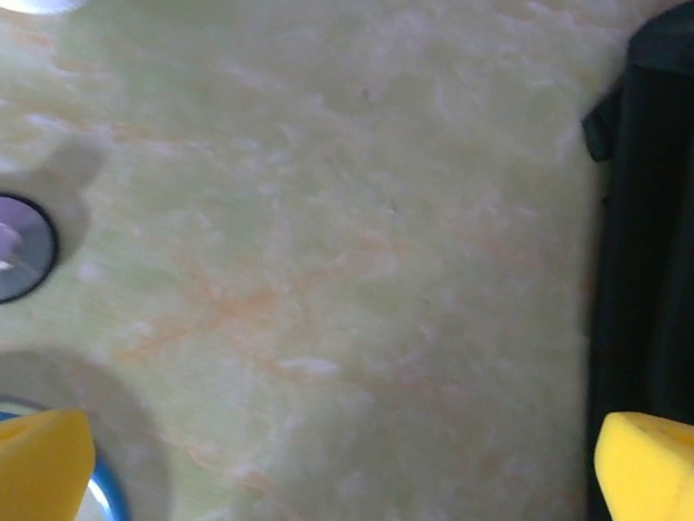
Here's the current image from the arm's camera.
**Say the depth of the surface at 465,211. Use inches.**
11.0in or so.

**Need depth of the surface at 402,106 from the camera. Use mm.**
About 269mm from the camera.

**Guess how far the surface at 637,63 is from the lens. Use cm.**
About 29.6cm from the camera.

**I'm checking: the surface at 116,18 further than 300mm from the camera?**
No.

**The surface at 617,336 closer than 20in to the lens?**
Yes.

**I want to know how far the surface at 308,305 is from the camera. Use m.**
I'd estimate 0.248m.

